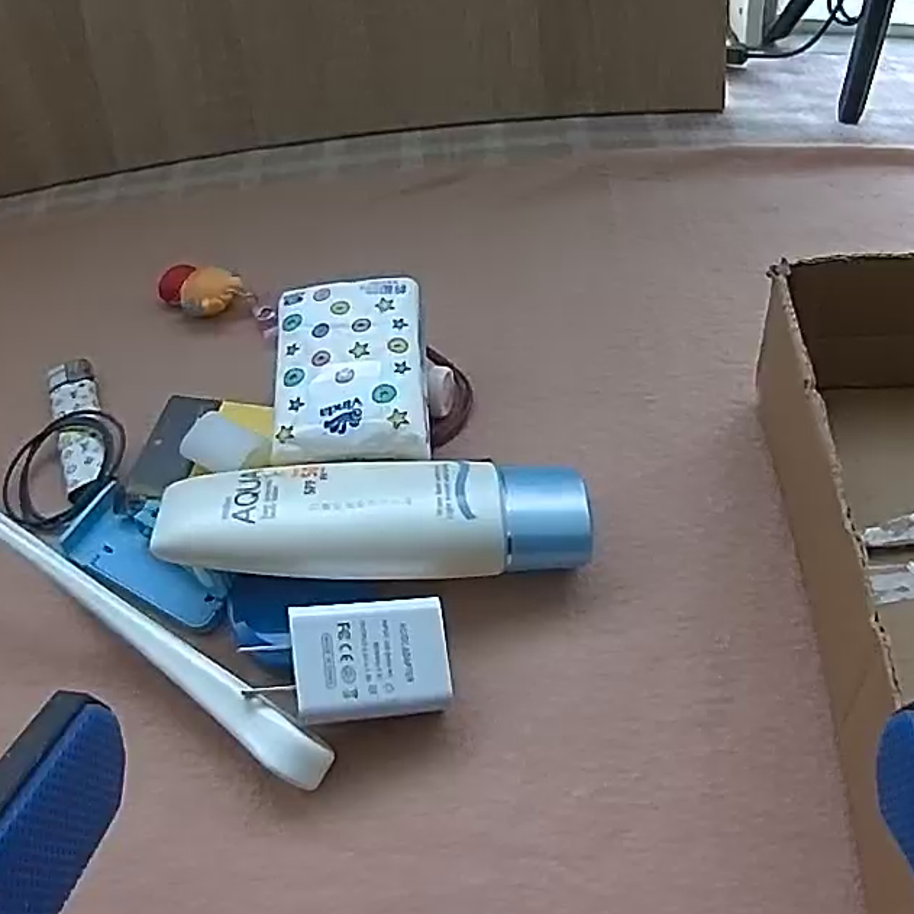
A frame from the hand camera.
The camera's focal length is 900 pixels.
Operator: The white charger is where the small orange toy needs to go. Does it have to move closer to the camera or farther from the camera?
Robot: Closer
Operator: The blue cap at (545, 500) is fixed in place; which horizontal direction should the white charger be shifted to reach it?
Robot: Right
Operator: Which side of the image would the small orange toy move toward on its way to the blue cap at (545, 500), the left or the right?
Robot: Right
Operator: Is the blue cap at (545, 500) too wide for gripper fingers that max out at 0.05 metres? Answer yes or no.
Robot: No
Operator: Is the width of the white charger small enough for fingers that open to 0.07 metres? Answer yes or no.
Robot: Yes
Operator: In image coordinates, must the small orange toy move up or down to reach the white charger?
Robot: Down
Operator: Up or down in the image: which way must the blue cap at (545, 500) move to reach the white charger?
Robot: Down
